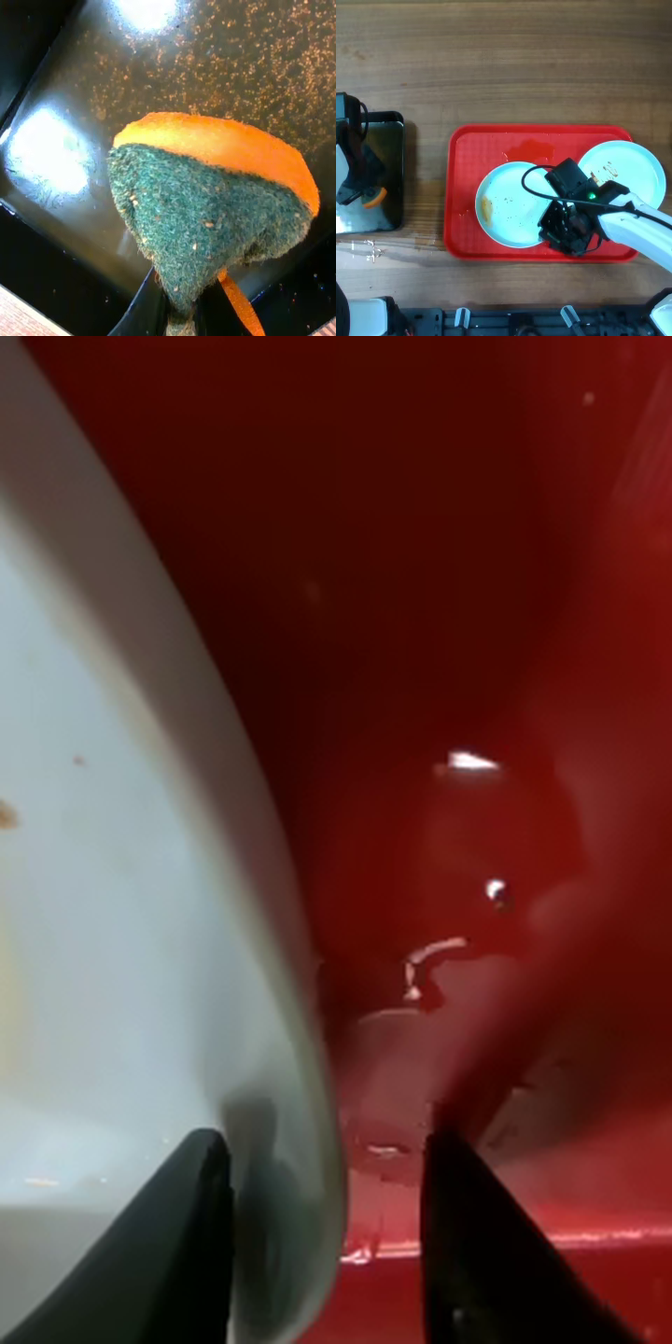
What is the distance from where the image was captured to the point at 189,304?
0.07m

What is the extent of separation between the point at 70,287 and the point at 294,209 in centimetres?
14.2

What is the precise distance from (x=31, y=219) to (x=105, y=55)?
0.11 meters

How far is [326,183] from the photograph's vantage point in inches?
5.97

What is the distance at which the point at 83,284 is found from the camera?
0.18m

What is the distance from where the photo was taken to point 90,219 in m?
0.18

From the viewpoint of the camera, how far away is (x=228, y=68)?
0.470 feet

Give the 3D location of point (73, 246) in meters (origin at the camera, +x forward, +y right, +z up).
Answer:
(0.188, -0.058, -0.048)

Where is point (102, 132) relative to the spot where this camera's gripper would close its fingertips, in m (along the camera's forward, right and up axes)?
(0.068, -0.039, 0.052)

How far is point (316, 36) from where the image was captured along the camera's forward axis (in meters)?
0.13

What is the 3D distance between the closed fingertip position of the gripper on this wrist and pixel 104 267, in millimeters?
107

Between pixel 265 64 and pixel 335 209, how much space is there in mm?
84

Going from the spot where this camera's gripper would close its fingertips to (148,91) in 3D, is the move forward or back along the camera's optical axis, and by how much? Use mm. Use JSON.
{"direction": "forward", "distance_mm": 58}

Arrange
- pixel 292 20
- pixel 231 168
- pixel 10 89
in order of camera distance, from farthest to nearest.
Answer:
pixel 10 89 > pixel 292 20 > pixel 231 168

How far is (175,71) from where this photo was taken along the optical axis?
0.15 metres

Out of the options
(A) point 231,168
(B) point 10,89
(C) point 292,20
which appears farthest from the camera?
(B) point 10,89

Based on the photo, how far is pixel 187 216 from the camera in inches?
2.74

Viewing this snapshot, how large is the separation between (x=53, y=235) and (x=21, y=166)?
0.04 m

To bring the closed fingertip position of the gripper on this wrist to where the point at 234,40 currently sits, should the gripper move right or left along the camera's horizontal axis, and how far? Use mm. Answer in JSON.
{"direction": "right", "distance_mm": 27}

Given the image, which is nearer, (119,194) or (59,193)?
(119,194)

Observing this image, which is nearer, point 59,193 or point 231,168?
point 231,168

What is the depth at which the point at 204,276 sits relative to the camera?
7.1 centimetres

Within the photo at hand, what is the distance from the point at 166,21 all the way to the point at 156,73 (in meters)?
0.02

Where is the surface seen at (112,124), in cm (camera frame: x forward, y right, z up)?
(16.1, -2.9, 2.3)

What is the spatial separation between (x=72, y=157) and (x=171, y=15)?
0.09 m

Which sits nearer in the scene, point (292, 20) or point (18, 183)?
point (292, 20)

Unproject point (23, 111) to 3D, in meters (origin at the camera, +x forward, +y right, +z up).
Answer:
(0.167, -0.078, 0.030)
